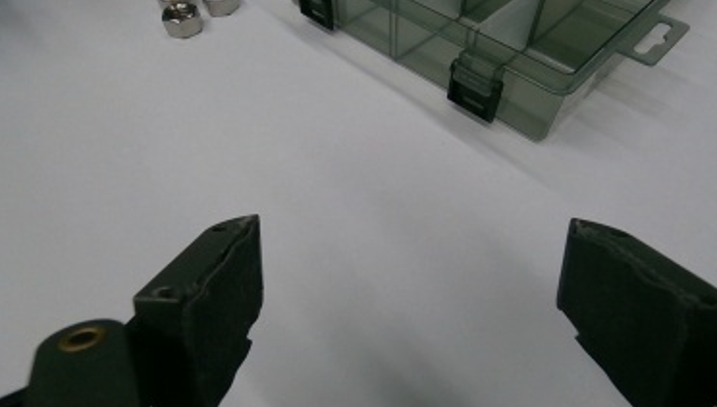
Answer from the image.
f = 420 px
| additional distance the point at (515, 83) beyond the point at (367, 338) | 3.3 cm |
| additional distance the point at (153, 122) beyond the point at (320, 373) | 7.9 cm |
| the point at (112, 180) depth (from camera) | 20.6 cm |
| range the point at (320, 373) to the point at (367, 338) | 2.0 cm |
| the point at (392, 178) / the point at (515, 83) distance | 6.9 cm |
